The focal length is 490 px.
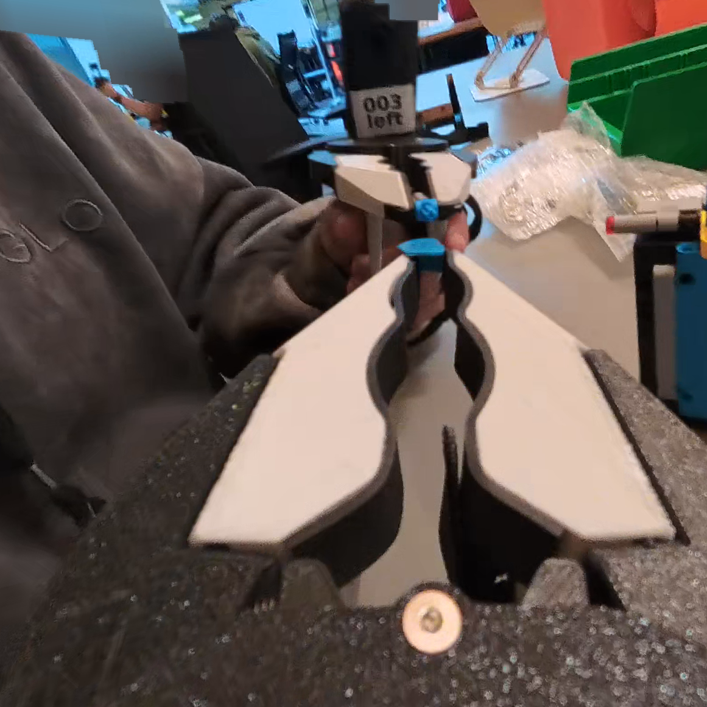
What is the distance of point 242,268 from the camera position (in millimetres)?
394

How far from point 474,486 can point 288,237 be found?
341mm

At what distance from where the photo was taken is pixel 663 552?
2.30 inches

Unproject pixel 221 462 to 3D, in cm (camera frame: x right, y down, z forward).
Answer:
(-1.9, 1.6, 8.0)

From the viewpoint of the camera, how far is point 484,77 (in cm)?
118.3

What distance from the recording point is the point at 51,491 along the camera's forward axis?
28.4cm

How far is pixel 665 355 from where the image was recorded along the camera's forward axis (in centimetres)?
19.7

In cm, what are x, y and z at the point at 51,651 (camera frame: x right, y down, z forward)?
(-3.1, 3.1, 6.3)

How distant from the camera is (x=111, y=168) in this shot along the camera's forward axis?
392 mm

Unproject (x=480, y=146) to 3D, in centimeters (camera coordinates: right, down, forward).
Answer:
(20.1, -32.9, 72.4)

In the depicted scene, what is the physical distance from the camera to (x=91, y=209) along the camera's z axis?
1.164 feet

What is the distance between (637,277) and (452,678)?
0.188 m

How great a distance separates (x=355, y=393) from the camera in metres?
0.088

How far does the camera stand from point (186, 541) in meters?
0.071
